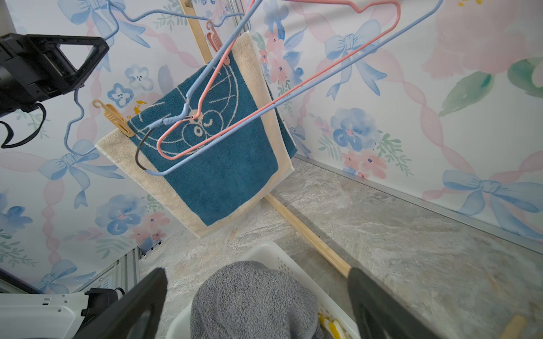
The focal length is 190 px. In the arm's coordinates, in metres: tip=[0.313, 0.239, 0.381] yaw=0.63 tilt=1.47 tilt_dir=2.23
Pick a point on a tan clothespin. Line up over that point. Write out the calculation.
Tan clothespin: at (115, 119)
Where the gripper would land: below the picture
Offset right in the picture ≈ -0.261 m
Offset up in the picture ≈ 0.284 m
Picture right, in the arm's axes = (cos(yaw), sin(yaw)) = (cos(0.63), sin(0.63)) = (0.808, 0.589)
Picture up, in the arm's axes = (-sin(yaw), cos(yaw)) = (-0.589, 0.808)
Move = offset right × picture right + offset up × picture up = -0.261 × (0.808, 0.589) + 0.284 × (-0.589, 0.808) = (-0.378, 0.076) m
New position = tip + move = (0.313, 0.239) + (-0.378, 0.076) = (-0.065, 0.315) m
Length of the move = √((-0.378)² + 0.076²) = 0.386 m
Lined up before moving (within 0.02 m)? 0.386 ≥ 0.02, so no
